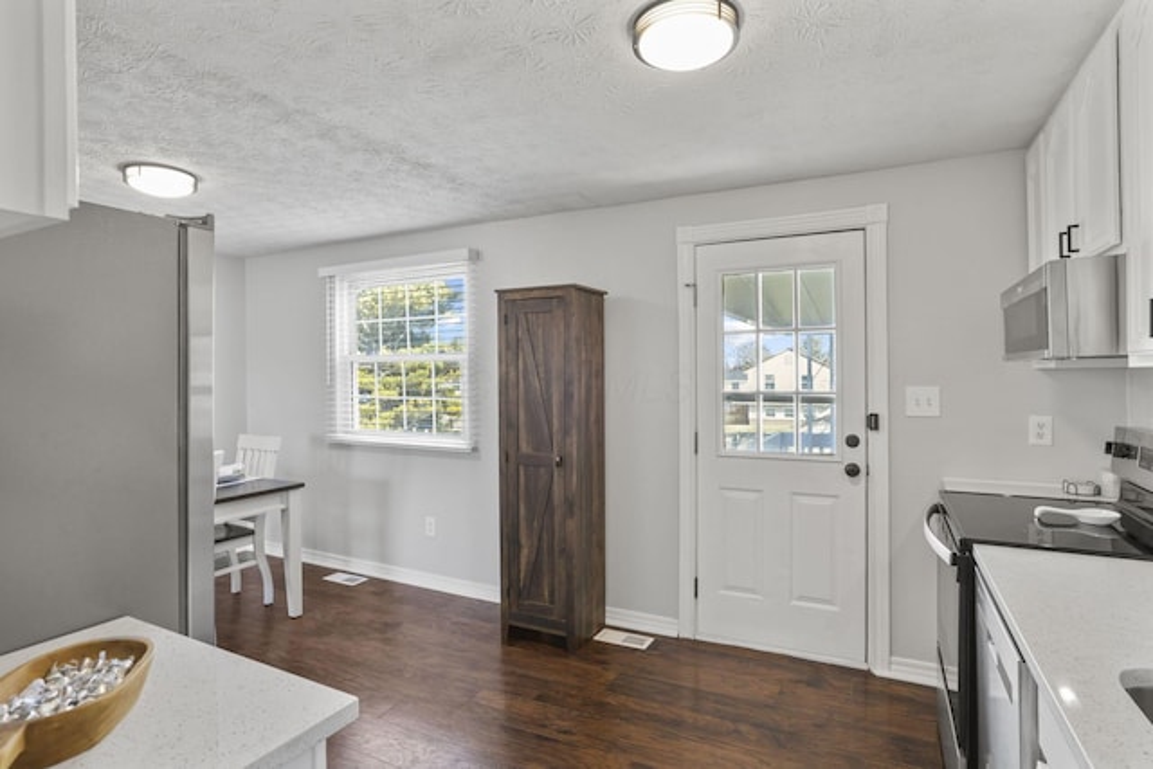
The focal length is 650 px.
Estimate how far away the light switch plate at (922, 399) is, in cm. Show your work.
Edge pixels: (904, 401), (940, 402)
Real size: about 15.9 cm
Size in the image = sqrt((940 - 904)^2 + (402 - 401)^2) = 36 px
Depth = focal length * real size / size in the image = 650 * 15.9 / 36 = 287.1 cm
